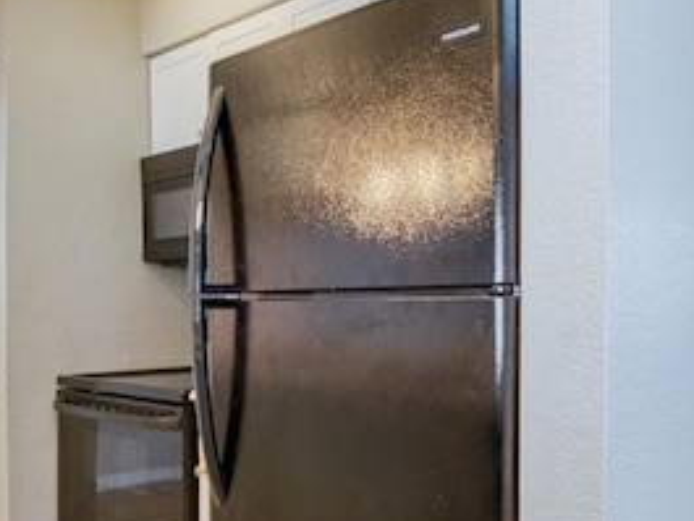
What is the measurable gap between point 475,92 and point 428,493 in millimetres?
654

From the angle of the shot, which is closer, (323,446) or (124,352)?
(323,446)

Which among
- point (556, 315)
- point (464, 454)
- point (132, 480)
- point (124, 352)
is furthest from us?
point (124, 352)

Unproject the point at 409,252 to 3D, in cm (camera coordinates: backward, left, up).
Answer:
(-119, -12, 1)

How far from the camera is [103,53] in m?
2.88

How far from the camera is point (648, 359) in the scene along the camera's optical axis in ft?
3.15

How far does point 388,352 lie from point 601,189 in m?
0.49

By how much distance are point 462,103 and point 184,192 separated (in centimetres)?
174

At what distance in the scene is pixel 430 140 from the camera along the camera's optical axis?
1.17 metres

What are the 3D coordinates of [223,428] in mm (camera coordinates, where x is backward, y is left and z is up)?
(-1491, 242, -354)

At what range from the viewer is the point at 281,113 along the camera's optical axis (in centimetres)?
146

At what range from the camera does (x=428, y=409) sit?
3.73 feet

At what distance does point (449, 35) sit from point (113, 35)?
2.10 metres

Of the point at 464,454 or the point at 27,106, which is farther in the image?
the point at 27,106

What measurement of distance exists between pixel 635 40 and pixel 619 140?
160mm

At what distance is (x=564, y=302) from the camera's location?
0.90 meters

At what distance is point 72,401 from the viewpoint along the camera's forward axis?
260 cm

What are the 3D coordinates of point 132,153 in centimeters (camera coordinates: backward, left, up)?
(-294, 81, 41)

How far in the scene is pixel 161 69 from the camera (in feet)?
9.59

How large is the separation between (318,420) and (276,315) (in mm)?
229

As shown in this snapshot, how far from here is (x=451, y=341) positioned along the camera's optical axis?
1.11 meters

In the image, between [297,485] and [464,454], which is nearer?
[464,454]

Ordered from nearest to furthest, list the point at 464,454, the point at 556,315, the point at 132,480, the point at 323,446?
1. the point at 556,315
2. the point at 464,454
3. the point at 323,446
4. the point at 132,480
